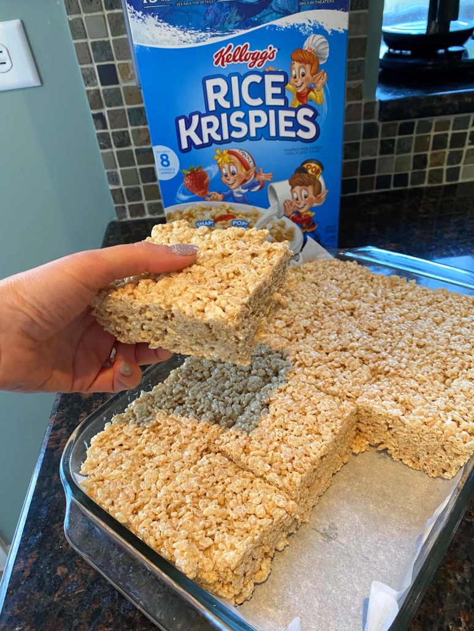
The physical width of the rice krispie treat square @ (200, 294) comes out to 7 cm.
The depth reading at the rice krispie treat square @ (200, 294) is 32 cm.
